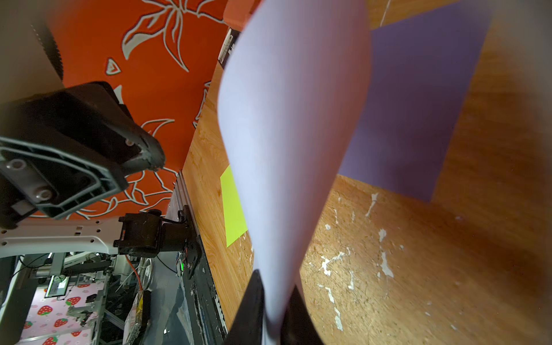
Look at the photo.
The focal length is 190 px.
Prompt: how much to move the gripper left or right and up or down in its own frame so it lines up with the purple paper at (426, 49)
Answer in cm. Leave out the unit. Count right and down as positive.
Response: (13.0, -9.9)

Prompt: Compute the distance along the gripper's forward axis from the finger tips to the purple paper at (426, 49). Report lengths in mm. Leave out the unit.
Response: 125

